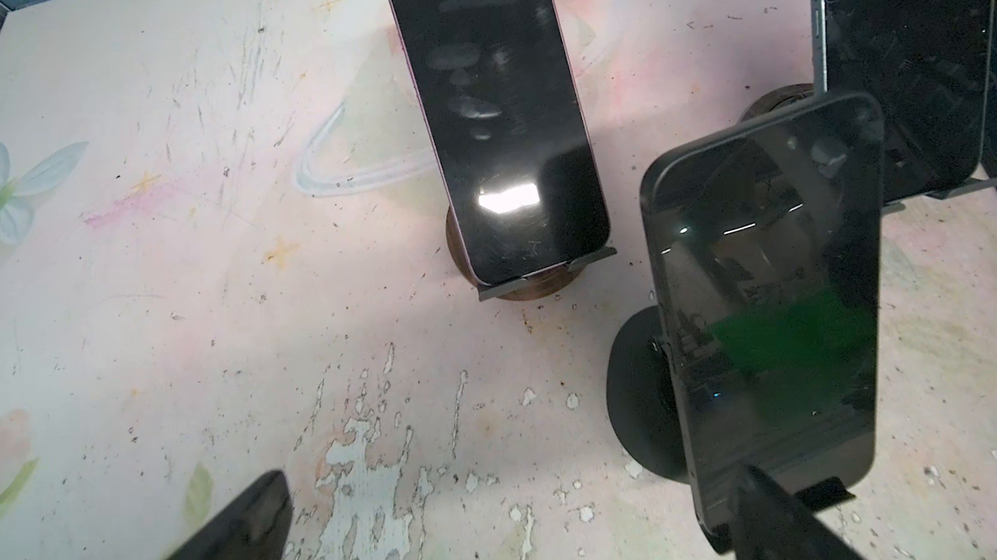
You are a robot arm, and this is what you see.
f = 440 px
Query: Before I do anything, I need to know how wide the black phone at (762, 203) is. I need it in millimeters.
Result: Close to 72mm.
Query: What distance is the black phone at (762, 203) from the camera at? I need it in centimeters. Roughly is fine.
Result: Around 13cm.
